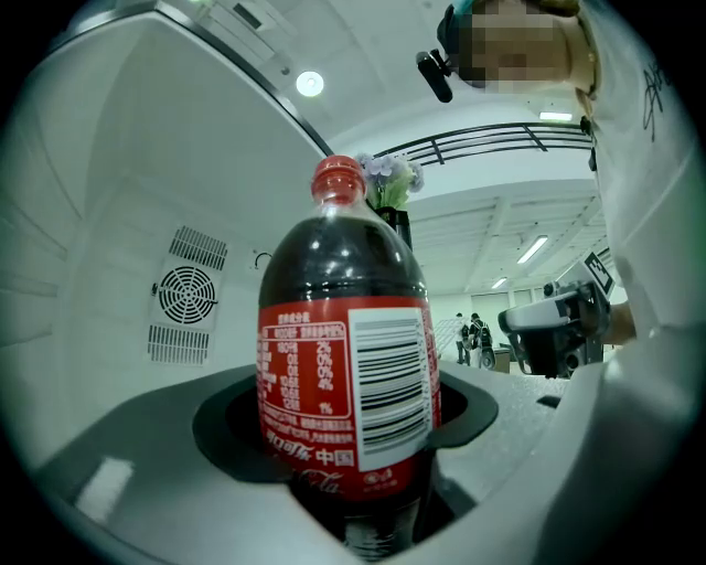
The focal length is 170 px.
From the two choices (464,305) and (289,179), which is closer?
(289,179)

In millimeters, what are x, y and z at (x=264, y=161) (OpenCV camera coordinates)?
(-97, -130, 149)

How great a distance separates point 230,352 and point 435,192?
222.2 centimetres

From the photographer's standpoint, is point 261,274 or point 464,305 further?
point 464,305

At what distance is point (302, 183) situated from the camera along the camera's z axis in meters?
0.186

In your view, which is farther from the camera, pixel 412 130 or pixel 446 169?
pixel 412 130

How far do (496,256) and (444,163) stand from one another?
2.386 metres

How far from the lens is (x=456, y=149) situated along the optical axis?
1.764 metres

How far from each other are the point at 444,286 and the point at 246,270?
571.7cm

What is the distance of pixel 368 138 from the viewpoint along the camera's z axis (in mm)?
2948

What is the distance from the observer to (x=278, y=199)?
0.204 meters

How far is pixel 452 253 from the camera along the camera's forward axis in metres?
3.158

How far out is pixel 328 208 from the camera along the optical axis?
0.296 ft

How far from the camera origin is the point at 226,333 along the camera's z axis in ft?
0.756

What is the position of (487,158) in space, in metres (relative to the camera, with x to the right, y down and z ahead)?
(1.697, -1.518, 1.469)

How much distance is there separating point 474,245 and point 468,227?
0.660m

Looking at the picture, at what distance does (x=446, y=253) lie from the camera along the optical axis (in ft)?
10.456

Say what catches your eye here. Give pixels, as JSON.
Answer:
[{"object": "bottle", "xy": [346, 386]}]
